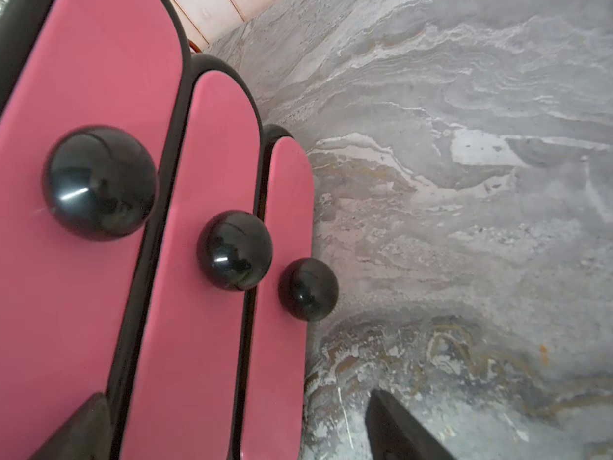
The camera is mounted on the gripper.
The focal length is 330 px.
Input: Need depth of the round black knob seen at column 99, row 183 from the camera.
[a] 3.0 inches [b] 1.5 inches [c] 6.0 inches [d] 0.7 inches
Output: [a] 3.0 inches
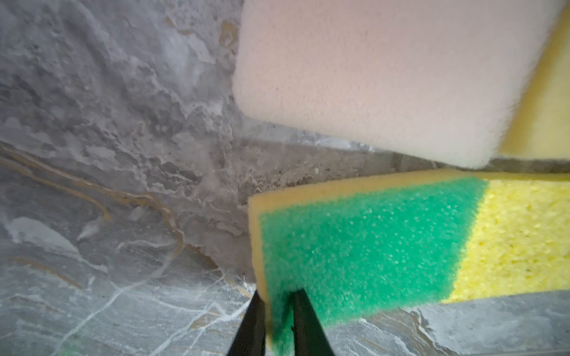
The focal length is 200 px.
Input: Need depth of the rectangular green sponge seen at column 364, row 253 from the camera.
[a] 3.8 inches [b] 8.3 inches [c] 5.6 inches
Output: [a] 3.8 inches
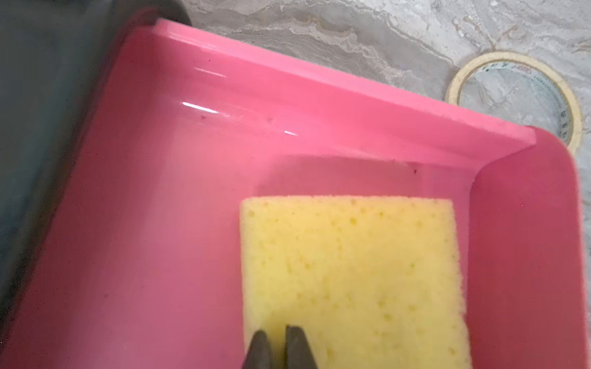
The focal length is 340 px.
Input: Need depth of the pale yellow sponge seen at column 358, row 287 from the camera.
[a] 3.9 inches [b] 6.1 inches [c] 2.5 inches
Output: [a] 3.9 inches
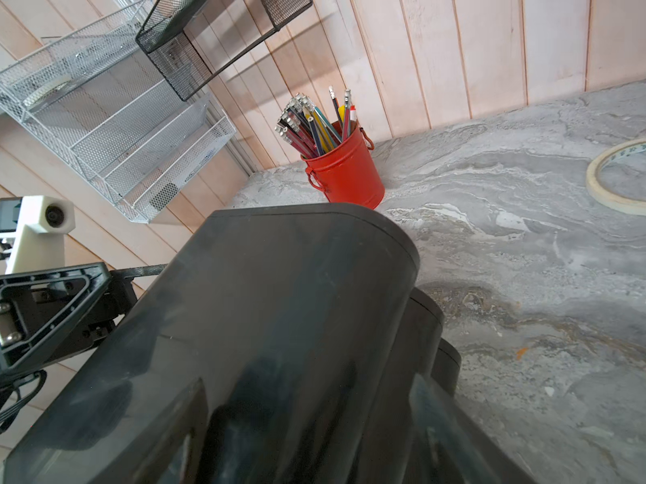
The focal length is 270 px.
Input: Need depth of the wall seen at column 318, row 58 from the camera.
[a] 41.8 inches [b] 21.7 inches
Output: [b] 21.7 inches
